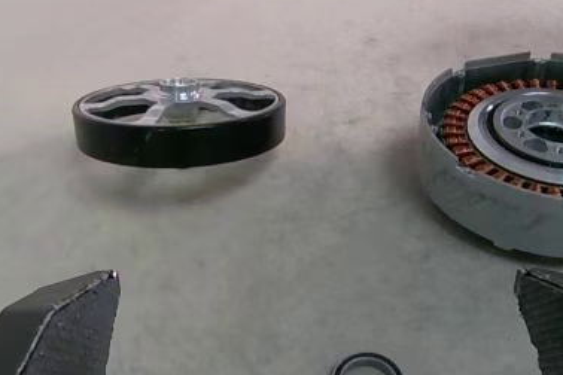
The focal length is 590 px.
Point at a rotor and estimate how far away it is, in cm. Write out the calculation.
Position in the image: (179, 124)
Edges: (73, 123), (285, 123)
Size in the image = 285 - 73 = 212 px
Real size ~ 7.7 cm
Depth = focal length * real size / size in the image = 590 * 7.7 / 212 = 21.4 cm
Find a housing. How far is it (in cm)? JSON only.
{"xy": [560, 151], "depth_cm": 19.4}
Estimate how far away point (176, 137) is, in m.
0.20
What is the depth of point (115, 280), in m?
0.10
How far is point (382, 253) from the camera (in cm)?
19.8
